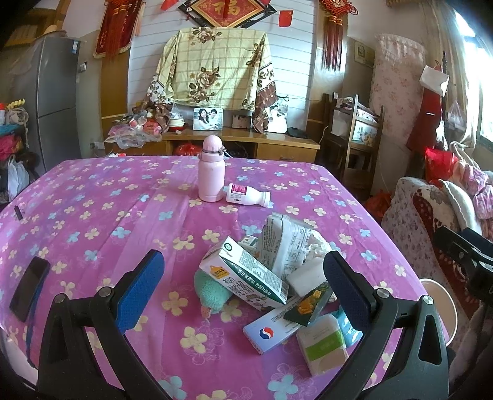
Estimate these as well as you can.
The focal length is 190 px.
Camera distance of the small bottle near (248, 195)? 47.2 centimeters.
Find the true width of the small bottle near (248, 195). 4.8 centimeters.
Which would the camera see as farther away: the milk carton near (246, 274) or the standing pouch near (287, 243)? The standing pouch.
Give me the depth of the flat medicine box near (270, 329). 20.5 centimeters.
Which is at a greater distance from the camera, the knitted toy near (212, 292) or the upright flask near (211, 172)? The upright flask.
